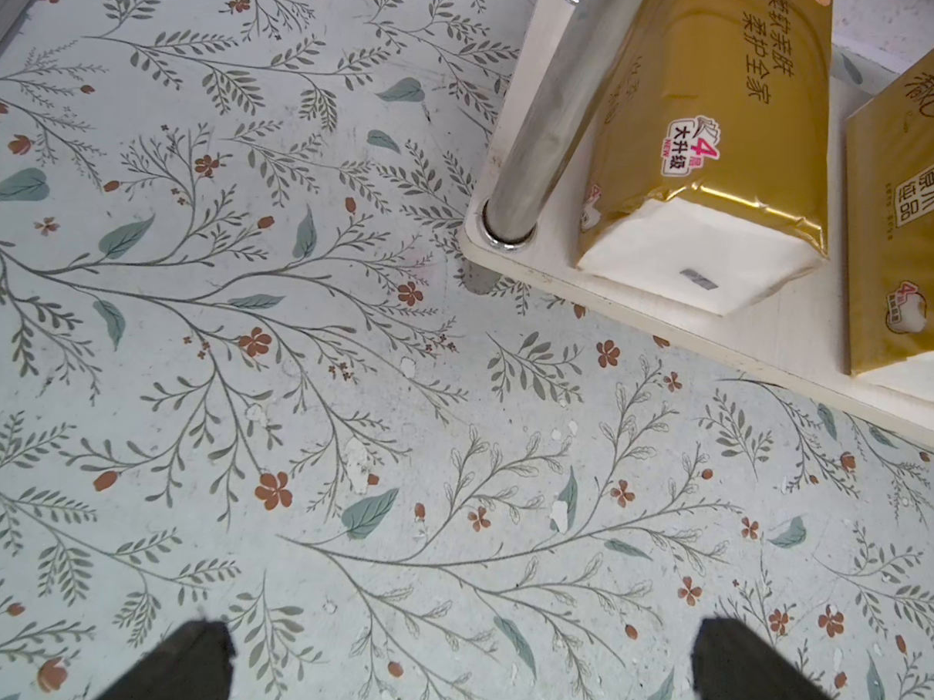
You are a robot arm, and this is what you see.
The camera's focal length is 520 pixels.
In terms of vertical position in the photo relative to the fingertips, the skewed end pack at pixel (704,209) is further up.
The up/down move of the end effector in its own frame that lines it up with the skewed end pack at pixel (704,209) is 1.8 inches up.
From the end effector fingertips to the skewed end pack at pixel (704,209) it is 6.6 inches.
